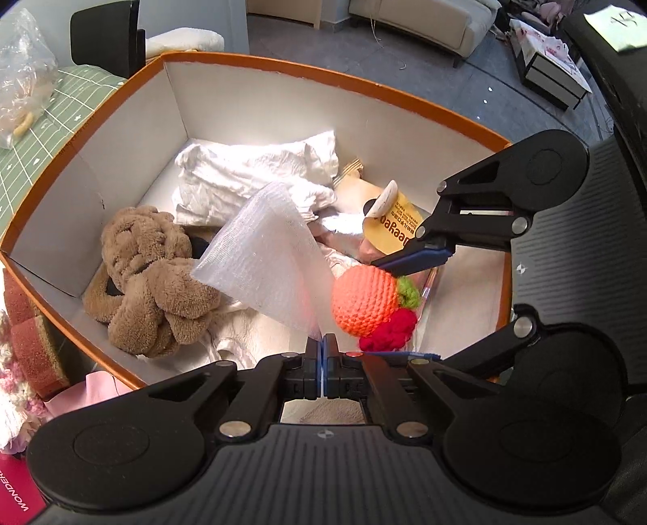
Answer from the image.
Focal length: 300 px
Say whether the orange-rimmed box @ 283,67 sits closer to the lens than the brown plush towel @ 150,279 does. no
I'd like to know which is nearer the camera: the yellow packet @ 394,230 or the crocheted orange fruit @ 366,301. the crocheted orange fruit
depth of point 343,17
Measure in centimeters. Round it. 182 cm
Taking depth into account, what's the distance between the crocheted orange fruit @ 366,301 and the brown plush towel @ 150,279? Measure in centimeters. Round it. 12 cm
